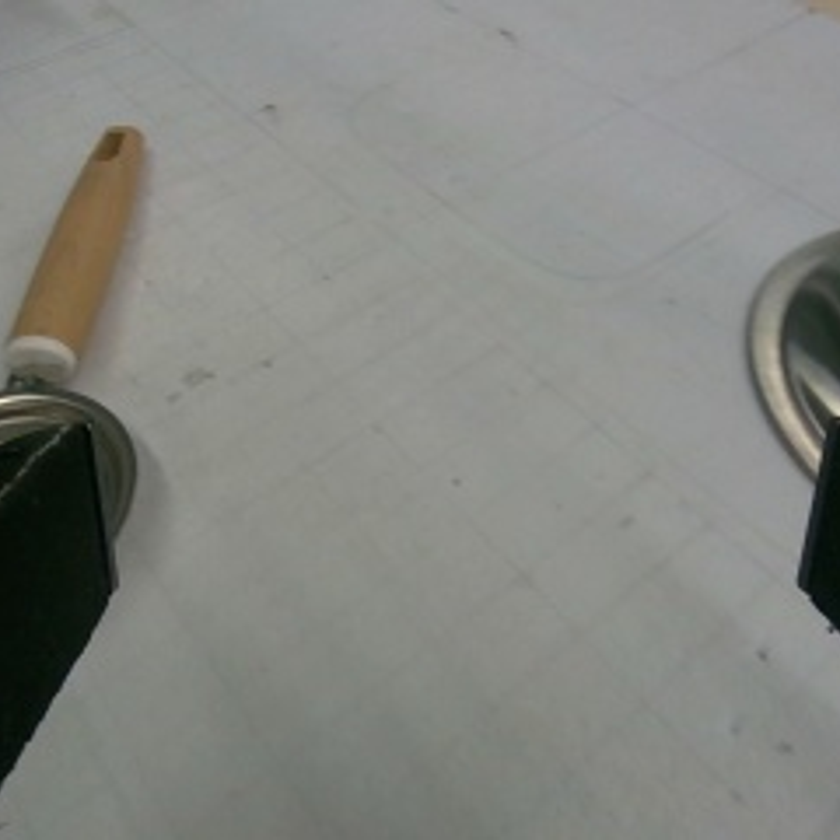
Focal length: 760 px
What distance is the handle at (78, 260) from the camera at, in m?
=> ~0.235 meters
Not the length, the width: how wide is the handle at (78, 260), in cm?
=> ~2.2 centimeters
